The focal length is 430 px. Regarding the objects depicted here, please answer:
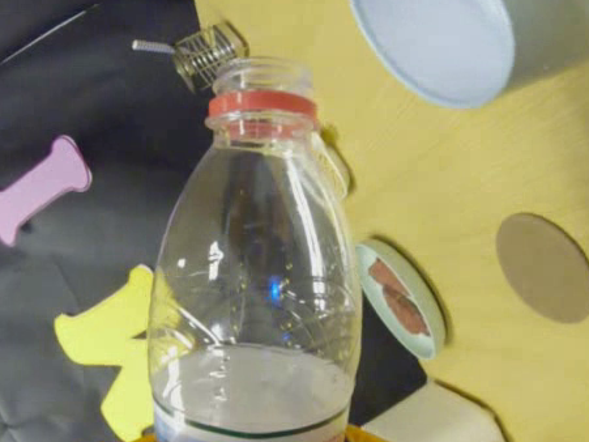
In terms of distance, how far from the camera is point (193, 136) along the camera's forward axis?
0.833 metres

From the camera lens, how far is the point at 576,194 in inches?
11.75

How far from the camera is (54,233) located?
0.797 m

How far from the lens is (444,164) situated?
1.494 ft

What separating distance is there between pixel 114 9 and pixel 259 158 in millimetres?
1075

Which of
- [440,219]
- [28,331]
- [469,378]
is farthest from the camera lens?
[28,331]

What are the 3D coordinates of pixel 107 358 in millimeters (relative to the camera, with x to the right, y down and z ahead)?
(-368, 311, 751)

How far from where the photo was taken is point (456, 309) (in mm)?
605

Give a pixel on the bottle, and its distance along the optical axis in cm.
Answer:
[254,336], 9.6 cm

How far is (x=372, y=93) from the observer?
0.501 m

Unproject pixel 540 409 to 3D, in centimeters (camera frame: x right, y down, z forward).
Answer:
(36.6, 29.3, 48.4)

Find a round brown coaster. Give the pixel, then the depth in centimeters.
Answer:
(546,267), 37.7 centimeters

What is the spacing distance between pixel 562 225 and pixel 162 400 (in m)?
0.365

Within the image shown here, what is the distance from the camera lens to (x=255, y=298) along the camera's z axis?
0.319ft

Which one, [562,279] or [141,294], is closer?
[562,279]

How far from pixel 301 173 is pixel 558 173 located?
298mm

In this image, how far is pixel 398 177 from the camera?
0.567 meters

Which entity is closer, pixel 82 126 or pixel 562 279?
pixel 562 279

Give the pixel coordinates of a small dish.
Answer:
(404,301)

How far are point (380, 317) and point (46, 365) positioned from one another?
2.296ft
